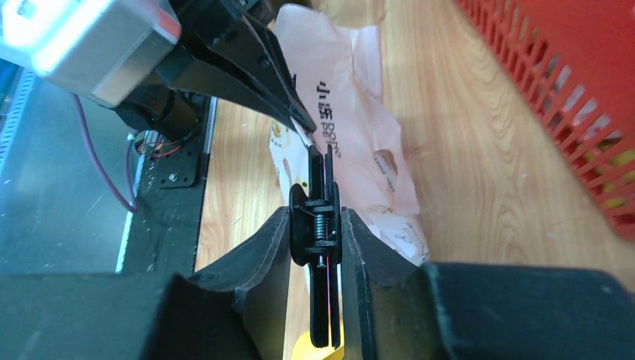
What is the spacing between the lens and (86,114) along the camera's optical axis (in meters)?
0.587

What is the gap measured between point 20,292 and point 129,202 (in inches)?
20.48

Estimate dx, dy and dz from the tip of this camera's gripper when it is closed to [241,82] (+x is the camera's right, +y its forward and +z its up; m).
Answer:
(-0.037, 0.038, 0.074)

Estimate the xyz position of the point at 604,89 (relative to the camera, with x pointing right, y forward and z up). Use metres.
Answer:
(0.203, 0.223, 0.062)

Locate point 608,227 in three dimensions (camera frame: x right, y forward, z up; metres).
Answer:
(0.278, 0.301, -0.047)

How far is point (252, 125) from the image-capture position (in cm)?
46.8

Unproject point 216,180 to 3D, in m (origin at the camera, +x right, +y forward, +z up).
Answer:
(-0.139, 0.457, -0.003)

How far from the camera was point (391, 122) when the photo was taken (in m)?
0.288

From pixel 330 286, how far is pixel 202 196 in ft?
1.168

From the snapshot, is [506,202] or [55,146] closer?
[506,202]

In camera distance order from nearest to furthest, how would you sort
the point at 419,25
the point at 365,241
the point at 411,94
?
the point at 365,241, the point at 411,94, the point at 419,25

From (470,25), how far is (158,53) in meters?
0.424

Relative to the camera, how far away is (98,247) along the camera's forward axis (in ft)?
1.566

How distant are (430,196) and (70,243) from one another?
0.536m

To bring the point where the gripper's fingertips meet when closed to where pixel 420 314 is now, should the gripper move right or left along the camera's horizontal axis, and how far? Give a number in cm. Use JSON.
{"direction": "right", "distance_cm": 1.9}

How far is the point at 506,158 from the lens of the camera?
34.8 cm

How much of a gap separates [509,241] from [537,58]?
177 mm

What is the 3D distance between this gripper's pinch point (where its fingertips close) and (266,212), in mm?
274

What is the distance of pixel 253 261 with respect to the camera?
8.6 cm

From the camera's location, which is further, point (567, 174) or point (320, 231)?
point (567, 174)

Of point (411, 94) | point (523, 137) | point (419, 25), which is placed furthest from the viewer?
point (419, 25)

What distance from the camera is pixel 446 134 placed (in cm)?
37.6

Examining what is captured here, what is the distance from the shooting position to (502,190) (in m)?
0.339

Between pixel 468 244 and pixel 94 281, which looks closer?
pixel 94 281

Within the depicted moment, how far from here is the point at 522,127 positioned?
353mm

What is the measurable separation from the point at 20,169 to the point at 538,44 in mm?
813

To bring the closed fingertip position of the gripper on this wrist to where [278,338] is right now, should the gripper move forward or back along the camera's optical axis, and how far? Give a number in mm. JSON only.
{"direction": "back", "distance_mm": 45}
